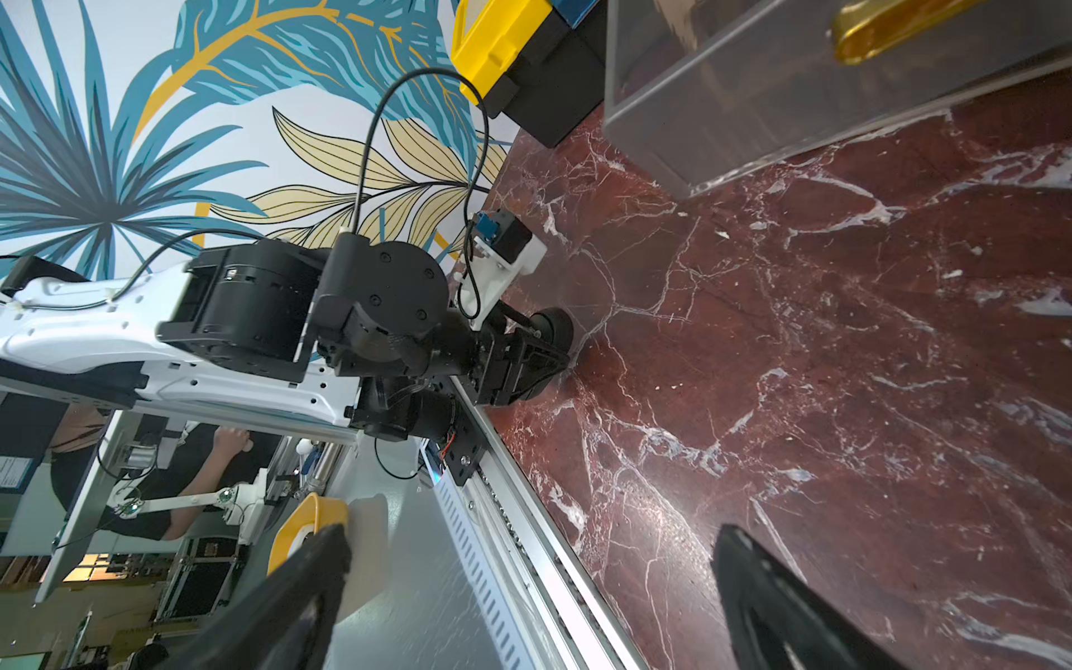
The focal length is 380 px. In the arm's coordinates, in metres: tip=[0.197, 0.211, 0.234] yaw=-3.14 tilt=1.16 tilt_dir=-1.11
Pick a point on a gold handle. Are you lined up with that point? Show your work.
Gold handle: at (872, 24)
Spot straight below the gripper: (785, 551)
Gap right in the picture ≈ 0.104 m
Gap up in the picture ≈ 0.113 m
Picture right, in the arm's axes = (cos(yaw), sin(yaw)) = (cos(-3.14), sin(-3.14)) = (-1.000, -0.002)
Picture up, in the arm's axes = (-sin(yaw), cos(yaw)) = (0.002, -1.000)
Move = gap right × picture right + gap up × picture up = 0.104 × (-1.000, -0.002) + 0.113 × (0.002, -1.000) = (-0.104, -0.113) m
Goal = tip + move = (0.197, 0.211) + (-0.104, -0.113) = (0.093, 0.098) m
Distance to move = √((-0.104)² + (-0.113)²) = 0.154 m
Lined up (within 0.02 m)? 0.154 ≥ 0.02, so no
